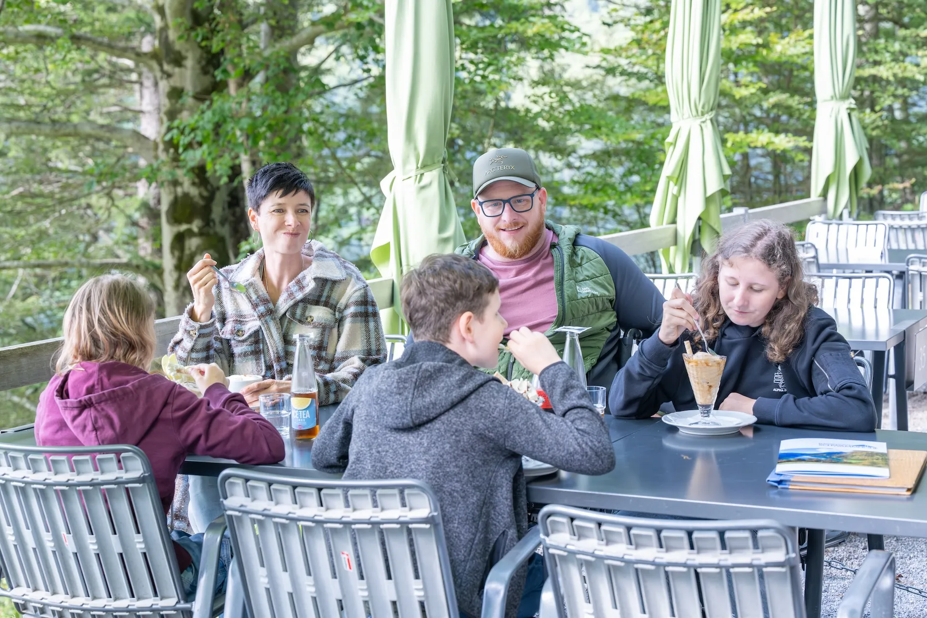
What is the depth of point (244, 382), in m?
2.45
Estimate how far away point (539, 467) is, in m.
1.84
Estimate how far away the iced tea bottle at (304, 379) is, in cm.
220.5
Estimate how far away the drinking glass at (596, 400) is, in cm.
211.5
